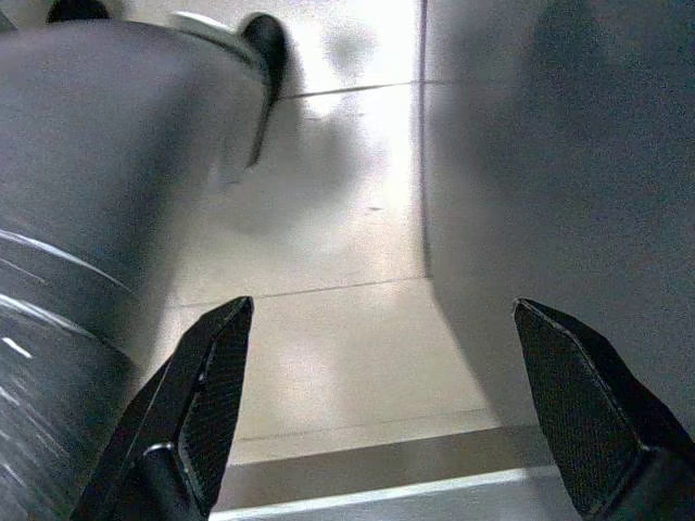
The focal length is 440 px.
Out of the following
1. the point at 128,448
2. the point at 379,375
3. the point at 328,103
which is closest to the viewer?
the point at 128,448

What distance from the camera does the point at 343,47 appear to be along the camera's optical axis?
22.80 inches

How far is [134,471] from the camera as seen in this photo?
0.064 metres

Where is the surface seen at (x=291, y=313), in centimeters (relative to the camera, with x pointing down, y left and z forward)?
(9.5, 9.3, 72.6)

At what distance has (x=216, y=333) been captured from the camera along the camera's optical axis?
3.44 inches

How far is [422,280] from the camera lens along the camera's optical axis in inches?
28.20

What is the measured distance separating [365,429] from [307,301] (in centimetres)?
28.3

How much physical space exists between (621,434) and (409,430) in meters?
0.809

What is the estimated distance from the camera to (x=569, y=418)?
89mm

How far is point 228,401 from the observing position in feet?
0.292

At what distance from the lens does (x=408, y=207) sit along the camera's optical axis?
2.199ft

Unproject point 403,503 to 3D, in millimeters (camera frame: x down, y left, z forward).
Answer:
(419, -94, 741)

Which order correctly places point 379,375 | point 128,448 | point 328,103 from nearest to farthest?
point 128,448
point 328,103
point 379,375

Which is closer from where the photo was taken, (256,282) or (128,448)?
(128,448)

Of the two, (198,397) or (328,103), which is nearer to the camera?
(198,397)

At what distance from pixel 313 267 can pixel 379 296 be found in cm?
12.1

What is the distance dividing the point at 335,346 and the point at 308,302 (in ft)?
0.314

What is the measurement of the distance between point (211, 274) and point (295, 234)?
150 mm

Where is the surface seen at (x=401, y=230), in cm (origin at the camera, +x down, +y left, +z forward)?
(-3.9, -8.3, 68.5)

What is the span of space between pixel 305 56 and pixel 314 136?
103mm

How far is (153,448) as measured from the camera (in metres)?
0.066

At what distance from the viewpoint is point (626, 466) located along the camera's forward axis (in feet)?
0.230

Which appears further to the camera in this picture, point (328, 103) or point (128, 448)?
point (328, 103)
